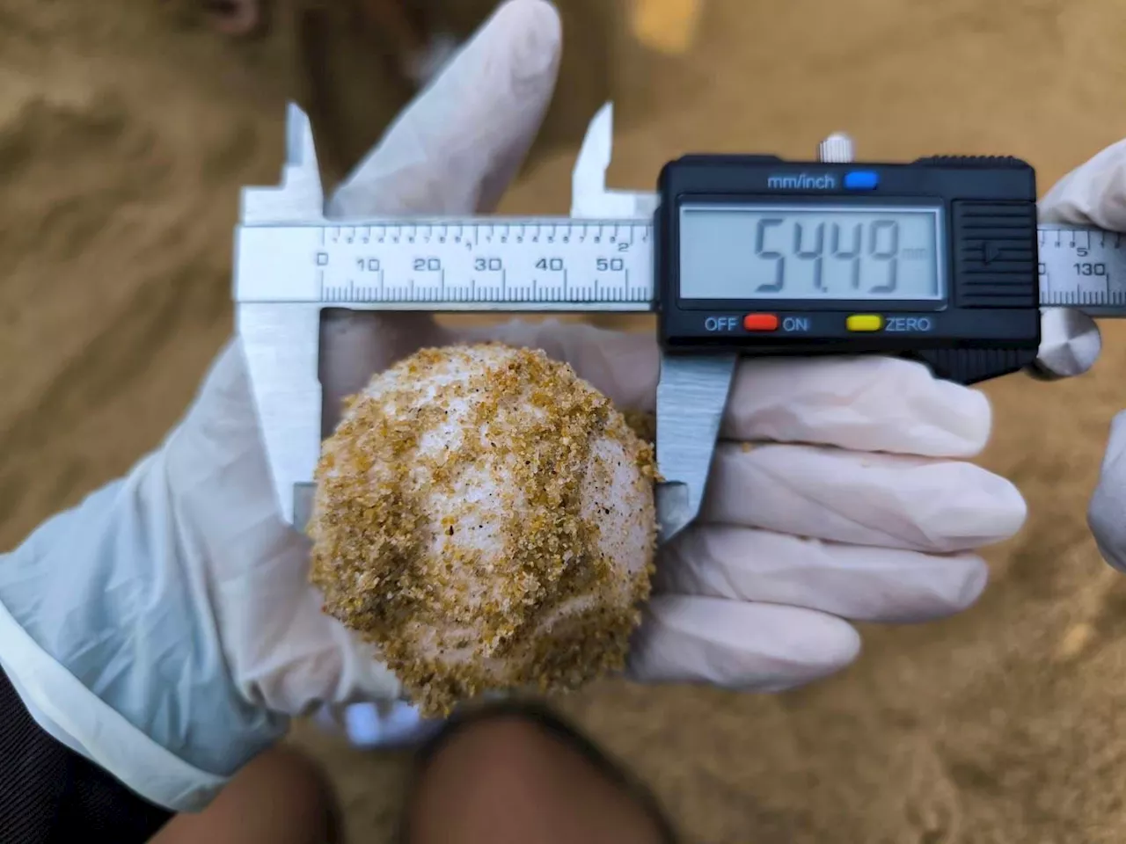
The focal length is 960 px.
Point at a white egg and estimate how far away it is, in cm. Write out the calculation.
Pixel: (486, 523)
Edge pixels: (405, 361), (566, 686)
Size in pixels = √((566 − 405)² + (686 − 361)²) = 363 px
Actual size ≈ 5.5 cm
Distance = focal length × actual size / size in pixels = 960 × 5.5 / 363 = 14.5 cm
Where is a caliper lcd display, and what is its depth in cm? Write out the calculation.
Pixel: (812, 252)
Edge pixels: (682, 250), (940, 254)
Size in pixels = √((940 − 682)² + (254 − 250)²) = 258 px
Actual size ≈ 4.3 cm
Distance = focal length × actual size / size in pixels = 960 × 4.3 / 258 = 16.0 cm
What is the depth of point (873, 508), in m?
0.165
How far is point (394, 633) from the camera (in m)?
0.151
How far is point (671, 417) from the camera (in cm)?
16.4
